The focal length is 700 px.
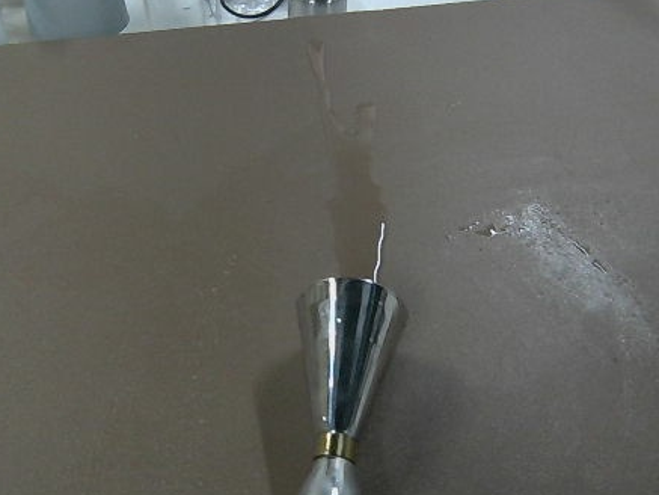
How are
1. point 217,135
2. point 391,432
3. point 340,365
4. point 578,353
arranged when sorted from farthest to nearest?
point 217,135
point 578,353
point 391,432
point 340,365

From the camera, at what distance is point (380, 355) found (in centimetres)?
27.4

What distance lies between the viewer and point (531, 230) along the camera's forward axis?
0.369 meters

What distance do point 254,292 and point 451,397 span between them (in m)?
0.103

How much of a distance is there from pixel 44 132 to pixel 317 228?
0.176m

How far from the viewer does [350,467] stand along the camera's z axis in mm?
248

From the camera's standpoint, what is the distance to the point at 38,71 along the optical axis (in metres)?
0.447

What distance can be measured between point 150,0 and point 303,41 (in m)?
0.136

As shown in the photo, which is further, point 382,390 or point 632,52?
point 632,52

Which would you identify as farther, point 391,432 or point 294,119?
point 294,119

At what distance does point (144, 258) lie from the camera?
1.129ft

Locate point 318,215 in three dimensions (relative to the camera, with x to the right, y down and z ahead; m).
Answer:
(-0.006, -0.017, 0.371)

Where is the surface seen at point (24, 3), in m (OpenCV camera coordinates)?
(-0.222, -0.178, 0.504)

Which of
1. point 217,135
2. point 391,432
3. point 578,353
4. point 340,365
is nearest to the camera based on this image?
point 340,365

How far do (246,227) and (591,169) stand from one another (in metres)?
0.201

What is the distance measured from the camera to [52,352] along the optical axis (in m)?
0.305

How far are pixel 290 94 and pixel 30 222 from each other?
175 millimetres

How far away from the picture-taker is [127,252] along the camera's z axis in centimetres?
34.7

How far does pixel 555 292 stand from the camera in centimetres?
34.1

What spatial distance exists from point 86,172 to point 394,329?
203 mm

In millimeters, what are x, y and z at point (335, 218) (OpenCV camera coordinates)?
(3, -16, 369)

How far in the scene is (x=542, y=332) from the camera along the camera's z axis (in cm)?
32.4
